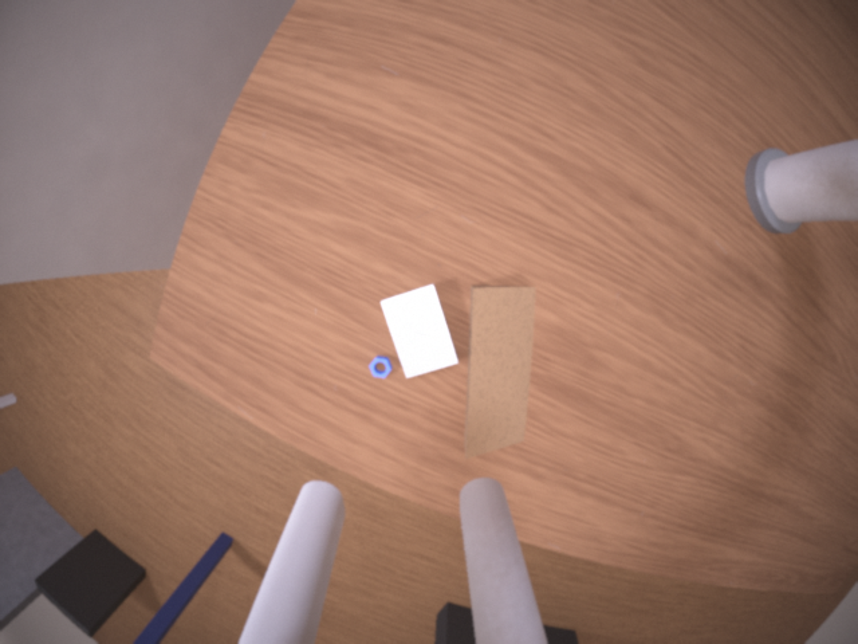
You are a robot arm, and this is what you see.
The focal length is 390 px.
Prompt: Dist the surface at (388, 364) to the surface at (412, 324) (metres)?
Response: 0.04

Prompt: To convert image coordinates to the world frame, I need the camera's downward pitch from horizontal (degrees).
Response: 81

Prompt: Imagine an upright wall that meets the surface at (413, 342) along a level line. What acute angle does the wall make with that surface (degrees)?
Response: 89

